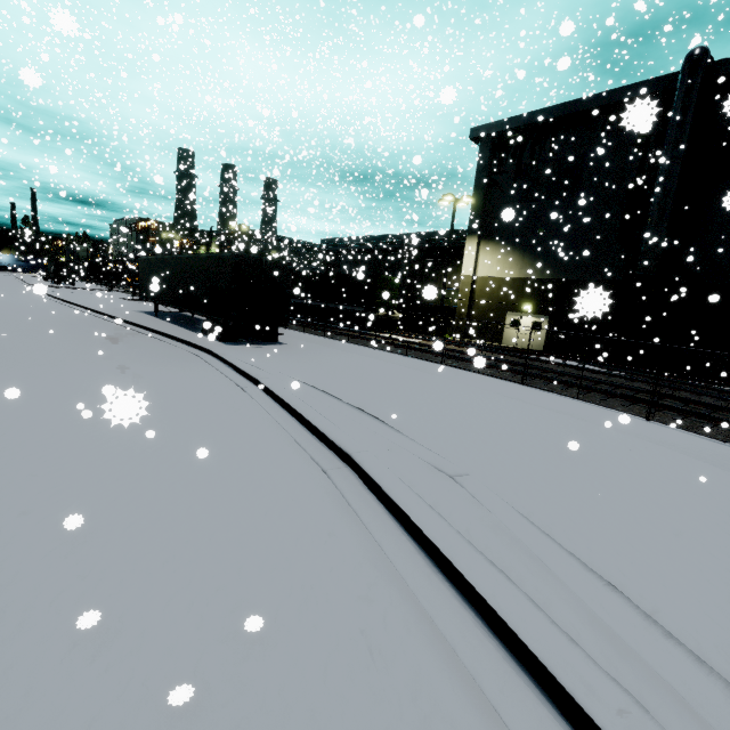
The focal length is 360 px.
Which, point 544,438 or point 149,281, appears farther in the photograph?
point 149,281

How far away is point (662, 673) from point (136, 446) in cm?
662

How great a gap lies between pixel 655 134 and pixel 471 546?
26.9 meters

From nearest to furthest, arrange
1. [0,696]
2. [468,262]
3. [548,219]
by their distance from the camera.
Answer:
[0,696] → [548,219] → [468,262]

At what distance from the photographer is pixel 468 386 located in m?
11.5

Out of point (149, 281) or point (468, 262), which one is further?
point (468, 262)

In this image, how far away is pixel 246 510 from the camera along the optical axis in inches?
174

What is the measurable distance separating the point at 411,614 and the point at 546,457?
4.15 m

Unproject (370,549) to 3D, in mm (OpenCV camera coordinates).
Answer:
(55, 1985, 3934)

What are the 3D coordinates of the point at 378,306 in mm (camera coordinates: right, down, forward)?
(943, -4222, 26234)

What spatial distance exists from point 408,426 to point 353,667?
4745 mm

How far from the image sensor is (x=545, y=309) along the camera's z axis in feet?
83.3

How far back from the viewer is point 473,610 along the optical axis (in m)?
3.22

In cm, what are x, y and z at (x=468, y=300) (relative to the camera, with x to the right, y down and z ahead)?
(819, -511, 2895)

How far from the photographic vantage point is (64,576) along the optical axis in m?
3.21

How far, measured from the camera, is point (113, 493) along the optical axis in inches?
177

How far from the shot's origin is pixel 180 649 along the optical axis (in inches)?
105

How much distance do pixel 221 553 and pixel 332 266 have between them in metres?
55.1

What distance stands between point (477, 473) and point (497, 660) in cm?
280

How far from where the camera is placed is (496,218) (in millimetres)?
27422

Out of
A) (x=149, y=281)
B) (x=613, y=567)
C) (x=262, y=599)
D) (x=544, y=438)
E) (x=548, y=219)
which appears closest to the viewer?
(x=262, y=599)

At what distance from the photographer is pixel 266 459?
5805 mm

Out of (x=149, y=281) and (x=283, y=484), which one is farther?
(x=149, y=281)
